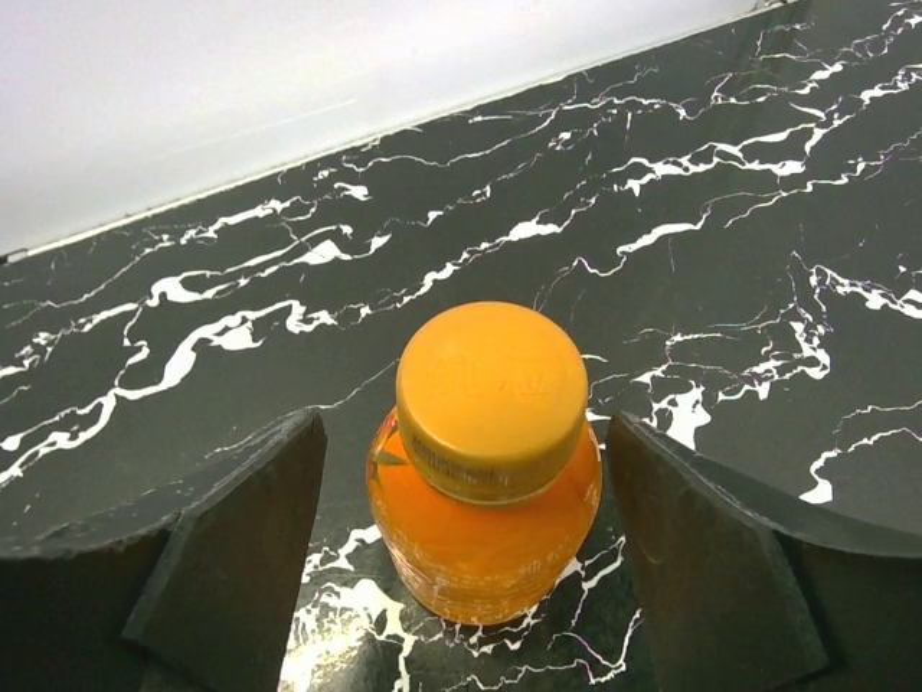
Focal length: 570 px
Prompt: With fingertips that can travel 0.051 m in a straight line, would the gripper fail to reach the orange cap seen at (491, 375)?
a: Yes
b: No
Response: b

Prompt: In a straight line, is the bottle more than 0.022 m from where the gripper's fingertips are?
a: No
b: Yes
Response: b

